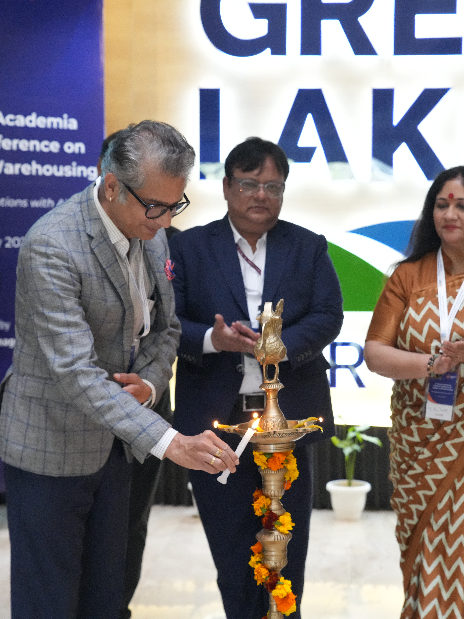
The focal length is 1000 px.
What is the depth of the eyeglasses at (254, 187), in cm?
288.1
